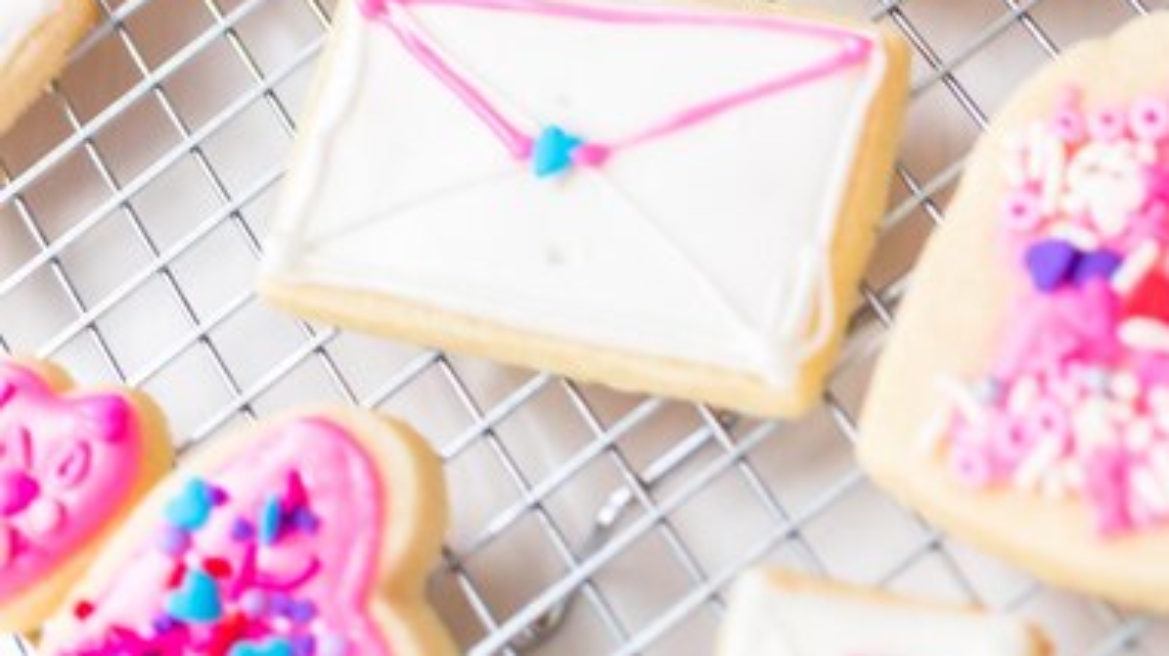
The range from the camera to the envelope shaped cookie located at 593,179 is 19 inches.
